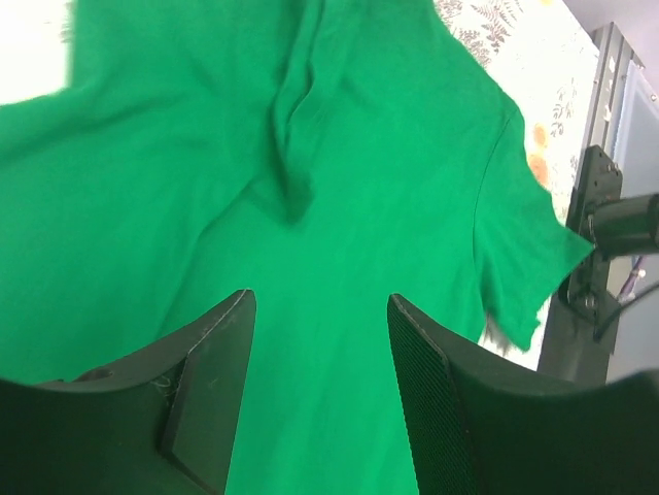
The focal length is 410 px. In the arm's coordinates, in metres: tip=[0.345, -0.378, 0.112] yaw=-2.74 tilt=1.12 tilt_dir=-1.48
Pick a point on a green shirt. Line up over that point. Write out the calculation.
Green shirt: at (314, 154)
Spot straight below the gripper: (232, 303)
Gap right in the image ≈ 0.051 m
Gap up in the image ≈ 0.098 m
Image right, in the arm's axes = (cos(yaw), sin(yaw)) = (cos(-2.74), sin(-2.74)) = (-0.920, -0.391)
Image up, in the arm's axes = (-sin(yaw), cos(yaw)) = (0.391, -0.920)
Move = gap right * image right + gap up * image up = 0.051 * (-0.920, -0.391) + 0.098 * (0.391, -0.920) = (-0.009, -0.110) m
New position = tip + move = (0.345, -0.378) + (-0.009, -0.110) = (0.336, -0.488) m
Length of the move = sqrt((-0.009)^2 + (-0.110)^2) = 0.110 m
Already lined up (within 0.02 m)? 0.110 >= 0.02, so no
